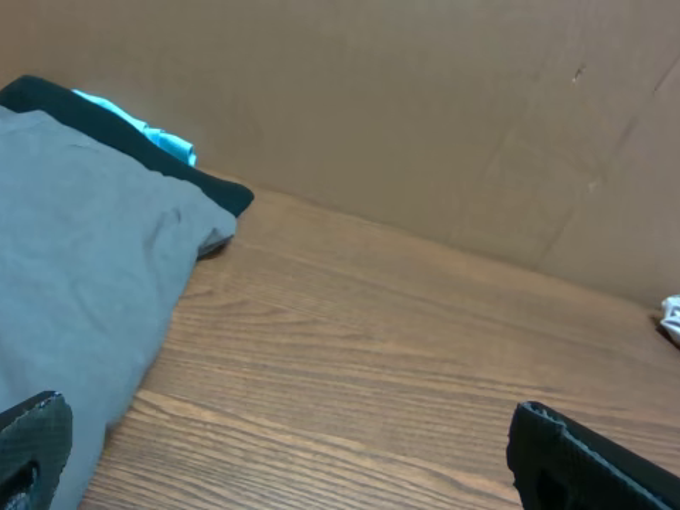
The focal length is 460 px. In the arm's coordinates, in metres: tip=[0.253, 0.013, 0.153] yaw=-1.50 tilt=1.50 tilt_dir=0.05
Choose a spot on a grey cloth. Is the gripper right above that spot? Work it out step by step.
Grey cloth: pixel (23, 242)
Going straight down, the gripper lands: below the image
Error right in the image ≈ -0.149 m
Error up in the image ≈ 0.196 m
Image right, in the arm's axes = (cos(yaw), sin(yaw)) = (cos(-1.50), sin(-1.50)) = (0.071, -0.997)
Image up, in the arm's axes = (-sin(yaw), cos(yaw)) = (0.997, 0.071)
Move = error right * image right + error up * image up = -0.149 * (0.071, -0.997) + 0.196 * (0.997, 0.071) = (0.185, 0.162) m
Target = tip + move = (0.253, 0.013) + (0.185, 0.162) = (0.438, 0.175) m
Distance to move = sqrt(0.185^2 + 0.162^2) = 0.246 m
Lined up (within 0.02 m)? 0.246 >= 0.02, so no
